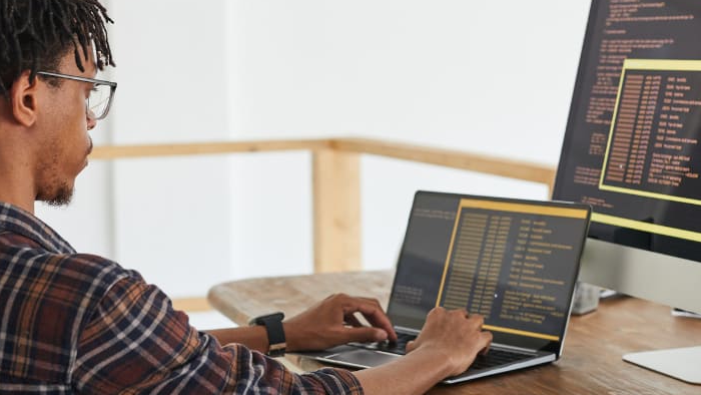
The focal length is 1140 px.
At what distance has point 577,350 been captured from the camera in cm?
136

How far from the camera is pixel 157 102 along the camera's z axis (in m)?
4.84

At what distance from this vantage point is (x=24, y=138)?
103 centimetres

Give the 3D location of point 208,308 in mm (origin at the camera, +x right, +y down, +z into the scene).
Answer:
(-496, 387, 3997)

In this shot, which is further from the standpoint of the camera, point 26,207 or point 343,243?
point 343,243

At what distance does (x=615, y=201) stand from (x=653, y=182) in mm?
76

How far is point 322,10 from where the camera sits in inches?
204

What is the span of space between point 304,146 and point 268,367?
2.40 m

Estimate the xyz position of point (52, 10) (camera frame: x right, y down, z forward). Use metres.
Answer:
(-0.27, -0.17, 1.03)

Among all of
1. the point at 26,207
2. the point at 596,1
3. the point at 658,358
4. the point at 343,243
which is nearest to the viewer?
the point at 26,207

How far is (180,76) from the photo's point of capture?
488cm

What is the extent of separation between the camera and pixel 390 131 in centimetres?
534

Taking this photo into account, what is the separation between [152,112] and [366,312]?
3597mm

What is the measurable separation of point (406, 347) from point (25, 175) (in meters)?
0.51

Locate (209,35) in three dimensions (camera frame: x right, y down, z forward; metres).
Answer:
(-0.60, -0.70, 4.93)

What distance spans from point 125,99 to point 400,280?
3.49 meters

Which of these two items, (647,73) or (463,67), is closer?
(647,73)

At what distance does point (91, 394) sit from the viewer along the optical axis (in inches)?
35.2

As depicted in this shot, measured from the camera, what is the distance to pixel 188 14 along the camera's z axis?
16.0 feet

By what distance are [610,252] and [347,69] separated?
388 centimetres

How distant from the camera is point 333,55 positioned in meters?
5.21

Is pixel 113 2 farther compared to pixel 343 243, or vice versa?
pixel 113 2

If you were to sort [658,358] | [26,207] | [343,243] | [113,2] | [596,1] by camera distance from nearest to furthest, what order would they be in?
[26,207] → [658,358] → [596,1] → [343,243] → [113,2]
